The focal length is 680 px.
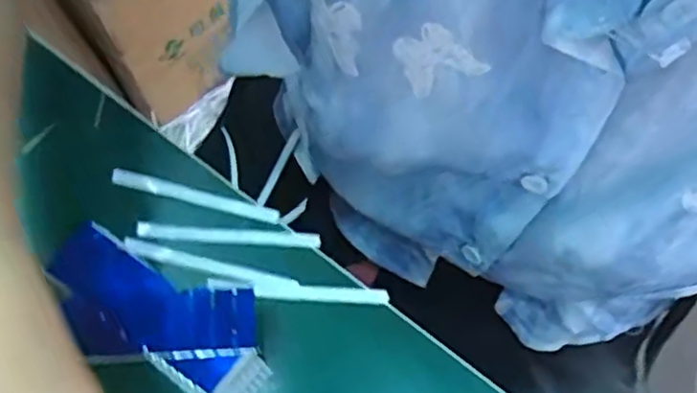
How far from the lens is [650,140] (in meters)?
0.270

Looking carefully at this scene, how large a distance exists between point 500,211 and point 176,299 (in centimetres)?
16.2

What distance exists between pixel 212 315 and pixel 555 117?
6.44 inches

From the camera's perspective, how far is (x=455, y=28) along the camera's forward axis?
0.241 metres

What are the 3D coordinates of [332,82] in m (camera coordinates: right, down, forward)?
(-0.006, -0.046, 0.278)

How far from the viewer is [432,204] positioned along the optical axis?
0.353 metres

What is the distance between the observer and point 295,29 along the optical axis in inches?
10.60

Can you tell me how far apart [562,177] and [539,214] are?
0.085 feet

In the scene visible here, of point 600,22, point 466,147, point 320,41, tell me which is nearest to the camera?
point 600,22

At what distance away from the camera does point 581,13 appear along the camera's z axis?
0.763 ft

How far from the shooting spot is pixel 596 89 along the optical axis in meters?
0.273

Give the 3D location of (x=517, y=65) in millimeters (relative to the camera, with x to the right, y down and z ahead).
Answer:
(65, -50, 261)

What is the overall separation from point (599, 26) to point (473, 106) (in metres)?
0.057

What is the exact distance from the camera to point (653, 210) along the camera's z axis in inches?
11.24

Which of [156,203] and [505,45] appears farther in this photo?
[156,203]

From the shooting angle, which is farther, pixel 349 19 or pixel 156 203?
pixel 156 203

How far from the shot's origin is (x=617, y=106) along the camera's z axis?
0.273m

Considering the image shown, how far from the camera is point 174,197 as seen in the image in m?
0.310

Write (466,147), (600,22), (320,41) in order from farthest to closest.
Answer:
(466,147) → (320,41) → (600,22)

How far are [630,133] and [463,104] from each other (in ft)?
0.227

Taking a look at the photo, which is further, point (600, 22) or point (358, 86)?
point (358, 86)

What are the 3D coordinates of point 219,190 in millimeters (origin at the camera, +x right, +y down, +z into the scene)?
(-59, -3, 313)

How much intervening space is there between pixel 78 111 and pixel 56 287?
90 millimetres
